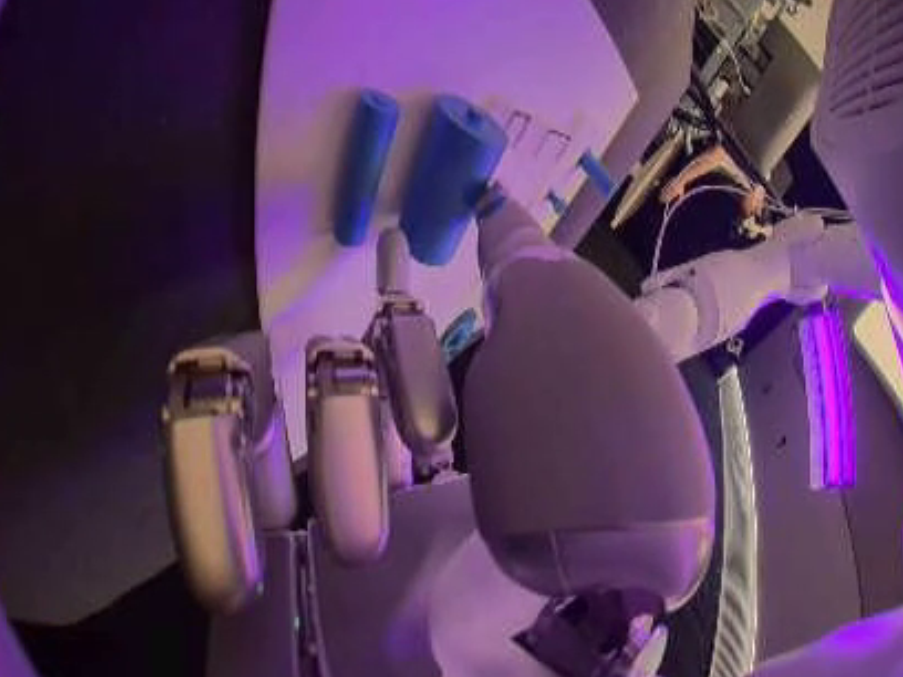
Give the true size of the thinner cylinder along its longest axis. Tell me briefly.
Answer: I'd put the thinner cylinder at 0.048 metres.
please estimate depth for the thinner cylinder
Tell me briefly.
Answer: 0.093 metres or so.
